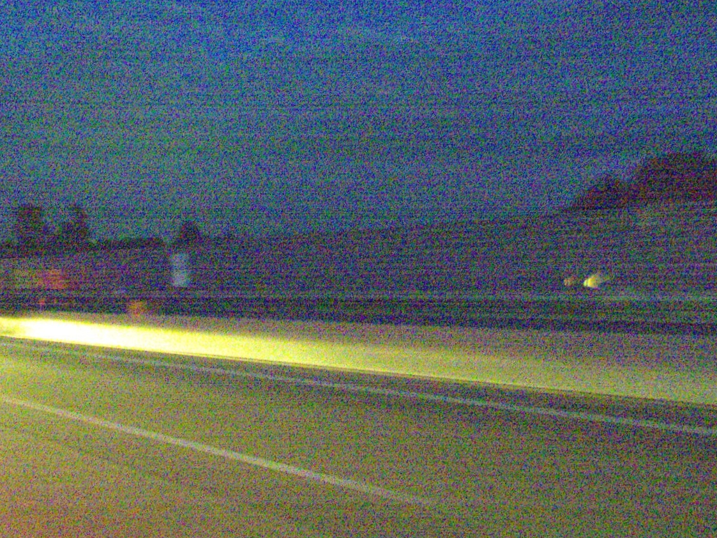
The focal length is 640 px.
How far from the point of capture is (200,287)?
143 ft

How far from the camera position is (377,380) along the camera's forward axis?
1026 cm

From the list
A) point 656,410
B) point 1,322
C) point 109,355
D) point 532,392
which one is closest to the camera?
point 656,410

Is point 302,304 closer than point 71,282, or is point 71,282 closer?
point 302,304

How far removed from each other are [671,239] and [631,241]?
1.42 metres

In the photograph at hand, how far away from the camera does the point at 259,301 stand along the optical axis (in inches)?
1559

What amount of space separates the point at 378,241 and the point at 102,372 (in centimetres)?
2391

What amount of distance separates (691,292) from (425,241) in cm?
1192

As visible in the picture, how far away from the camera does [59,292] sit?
56.0m

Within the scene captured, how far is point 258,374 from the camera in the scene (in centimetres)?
1101

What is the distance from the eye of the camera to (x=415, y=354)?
10.1m

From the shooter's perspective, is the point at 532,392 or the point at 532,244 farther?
the point at 532,244

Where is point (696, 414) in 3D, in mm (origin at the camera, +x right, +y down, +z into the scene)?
(3802, 1601, 7577)

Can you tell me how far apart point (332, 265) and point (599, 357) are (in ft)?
92.4

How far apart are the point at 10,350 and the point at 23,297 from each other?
5097cm

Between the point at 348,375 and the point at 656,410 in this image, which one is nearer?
the point at 656,410

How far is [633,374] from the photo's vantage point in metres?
8.23

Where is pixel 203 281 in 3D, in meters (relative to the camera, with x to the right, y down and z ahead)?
(-10.73, 0.82, 43.16)

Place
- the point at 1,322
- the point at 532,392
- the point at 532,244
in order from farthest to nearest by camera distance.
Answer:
the point at 532,244 → the point at 1,322 → the point at 532,392

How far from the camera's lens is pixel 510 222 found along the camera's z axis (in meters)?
29.8

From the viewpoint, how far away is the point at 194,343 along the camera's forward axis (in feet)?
44.0

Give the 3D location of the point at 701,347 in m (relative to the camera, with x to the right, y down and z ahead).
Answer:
(3.99, 0.89, 7.84)

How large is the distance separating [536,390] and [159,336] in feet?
29.0
